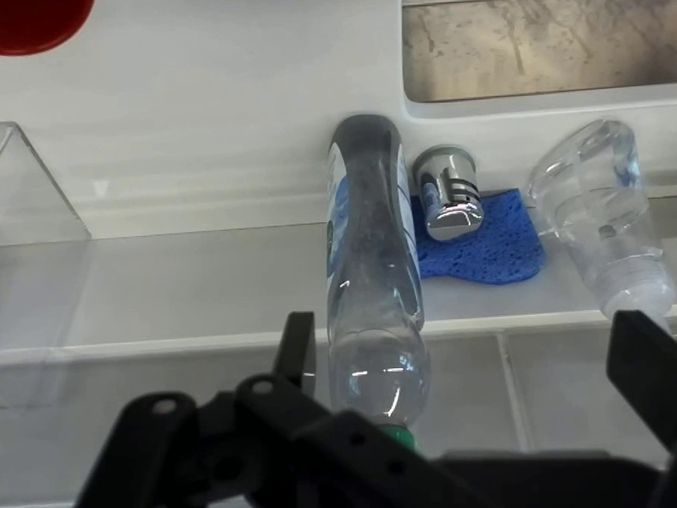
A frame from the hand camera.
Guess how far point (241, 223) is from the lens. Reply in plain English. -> The camera depth at point (241, 223) is 43.9 cm.
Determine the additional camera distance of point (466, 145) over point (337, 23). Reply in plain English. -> From the viewpoint, point (466, 145) is farther than point (337, 23) by approximately 6.6 cm.
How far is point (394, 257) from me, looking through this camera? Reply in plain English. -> The depth of point (394, 257) is 28.8 cm.
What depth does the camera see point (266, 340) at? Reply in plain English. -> The camera sees point (266, 340) at a depth of 38.2 cm.
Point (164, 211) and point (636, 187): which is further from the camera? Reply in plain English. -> Between point (164, 211) and point (636, 187), the object deeper in the scene is point (164, 211).
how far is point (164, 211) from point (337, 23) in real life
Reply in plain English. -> The 3D distance between point (337, 23) and point (164, 211) comes to 19.9 cm.
